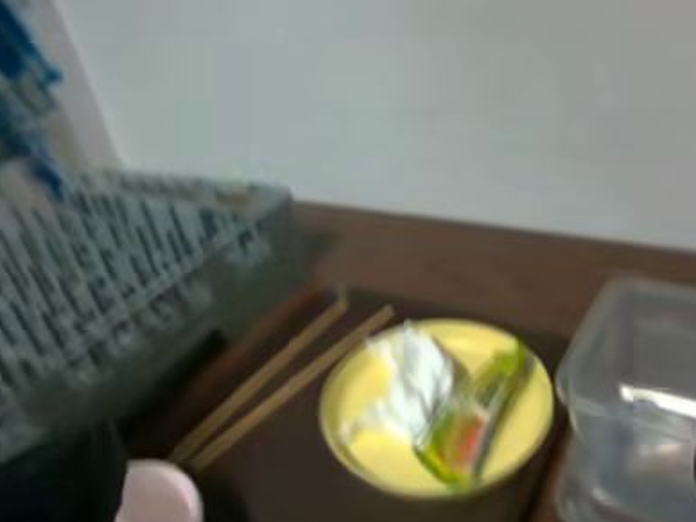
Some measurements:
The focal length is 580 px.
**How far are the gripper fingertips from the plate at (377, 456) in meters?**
Approximately 0.371 metres.

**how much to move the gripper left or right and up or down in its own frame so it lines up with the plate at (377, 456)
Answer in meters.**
0.018 metres to the left / 0.258 metres down.

